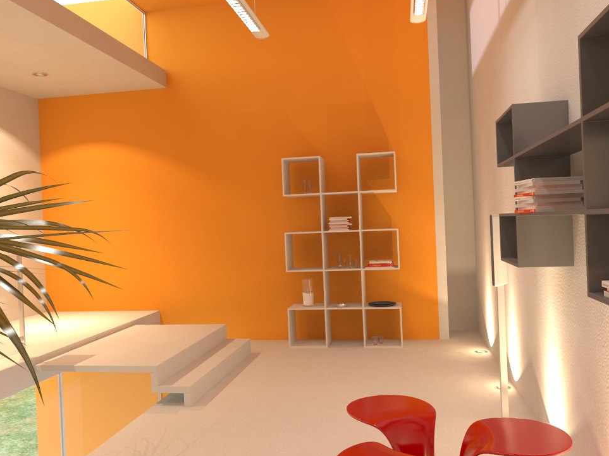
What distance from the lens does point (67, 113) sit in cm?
673

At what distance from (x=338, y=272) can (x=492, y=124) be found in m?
2.32

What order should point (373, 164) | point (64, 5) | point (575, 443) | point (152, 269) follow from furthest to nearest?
point (152, 269) > point (373, 164) > point (64, 5) > point (575, 443)

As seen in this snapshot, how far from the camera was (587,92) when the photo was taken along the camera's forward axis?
168cm

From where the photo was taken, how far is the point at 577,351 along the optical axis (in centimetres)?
268

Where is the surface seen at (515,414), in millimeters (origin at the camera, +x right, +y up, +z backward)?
(1389, -1224, -3700)

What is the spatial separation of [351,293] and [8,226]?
4485mm

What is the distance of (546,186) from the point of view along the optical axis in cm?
235

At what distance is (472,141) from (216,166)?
2.87m

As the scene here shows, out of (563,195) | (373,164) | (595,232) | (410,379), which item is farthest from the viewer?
(373,164)

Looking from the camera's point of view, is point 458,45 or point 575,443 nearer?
point 575,443

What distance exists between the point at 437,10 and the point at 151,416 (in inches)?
208

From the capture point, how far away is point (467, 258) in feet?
21.2

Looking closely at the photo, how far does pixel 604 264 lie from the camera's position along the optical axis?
1.68 m

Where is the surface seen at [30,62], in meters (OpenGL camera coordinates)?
(-2.62, 1.58, -5.35)

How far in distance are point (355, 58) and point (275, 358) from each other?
3313mm

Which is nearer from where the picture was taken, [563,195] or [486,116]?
[563,195]

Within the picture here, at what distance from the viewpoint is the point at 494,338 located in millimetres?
5179

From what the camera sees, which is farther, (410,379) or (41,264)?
(41,264)

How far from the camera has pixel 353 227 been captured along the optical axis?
617 cm

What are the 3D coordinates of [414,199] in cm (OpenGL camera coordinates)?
(119, 31, -606)

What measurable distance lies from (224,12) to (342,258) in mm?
3103

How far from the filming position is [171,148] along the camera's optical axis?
6520mm
